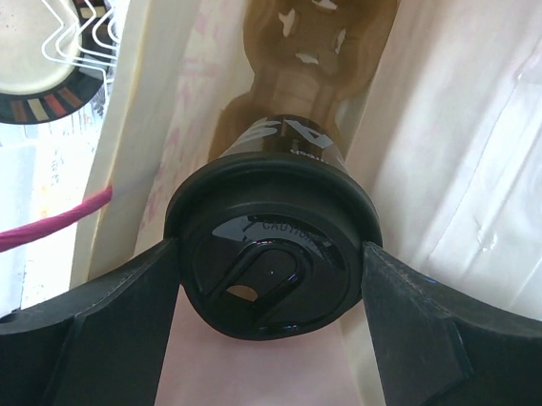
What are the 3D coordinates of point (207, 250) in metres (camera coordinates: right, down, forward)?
(-0.023, 0.017, 0.139)

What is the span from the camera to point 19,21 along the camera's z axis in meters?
0.399

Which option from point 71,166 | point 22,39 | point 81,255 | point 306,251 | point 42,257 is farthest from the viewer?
point 42,257

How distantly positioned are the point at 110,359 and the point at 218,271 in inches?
2.43

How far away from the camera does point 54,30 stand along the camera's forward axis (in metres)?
0.420

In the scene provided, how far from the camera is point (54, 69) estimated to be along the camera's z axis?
0.425 m

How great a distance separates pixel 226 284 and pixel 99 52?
16.65 inches

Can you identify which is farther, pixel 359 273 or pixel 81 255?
pixel 359 273

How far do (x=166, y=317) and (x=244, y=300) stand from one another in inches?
1.42

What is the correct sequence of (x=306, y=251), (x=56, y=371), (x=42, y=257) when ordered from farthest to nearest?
(x=42, y=257), (x=306, y=251), (x=56, y=371)

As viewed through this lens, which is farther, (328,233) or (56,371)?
(328,233)

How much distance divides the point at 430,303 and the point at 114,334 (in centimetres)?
7.4

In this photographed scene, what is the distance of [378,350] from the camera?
0.400 feet

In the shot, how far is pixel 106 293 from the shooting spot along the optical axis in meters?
0.090

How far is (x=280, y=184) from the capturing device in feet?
0.433

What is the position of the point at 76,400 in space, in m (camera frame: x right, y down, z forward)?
(-0.038, 0.038, 0.072)

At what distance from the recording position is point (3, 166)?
1.929ft

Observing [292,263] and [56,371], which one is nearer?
[56,371]

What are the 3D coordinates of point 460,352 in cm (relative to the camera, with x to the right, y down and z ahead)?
(3.5, 2.8, 6.8)

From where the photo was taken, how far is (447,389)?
7.4 centimetres

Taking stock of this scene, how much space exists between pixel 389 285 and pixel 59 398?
0.281 feet

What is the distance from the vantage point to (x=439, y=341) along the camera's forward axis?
0.077m

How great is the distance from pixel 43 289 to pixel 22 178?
193 millimetres
